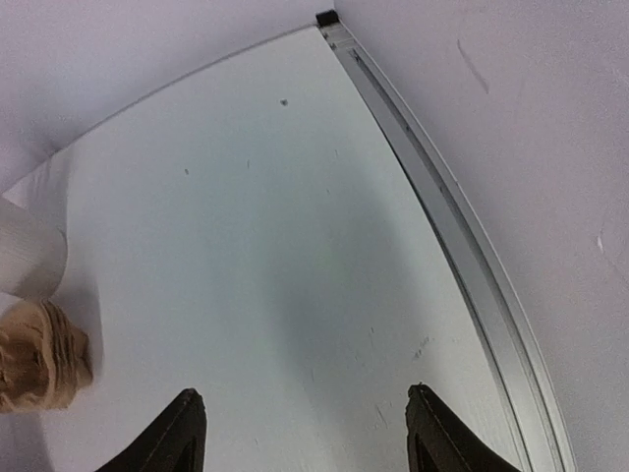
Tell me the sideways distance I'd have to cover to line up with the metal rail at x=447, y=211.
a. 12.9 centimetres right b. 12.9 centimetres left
a
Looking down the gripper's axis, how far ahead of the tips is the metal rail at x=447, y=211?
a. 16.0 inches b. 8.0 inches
b
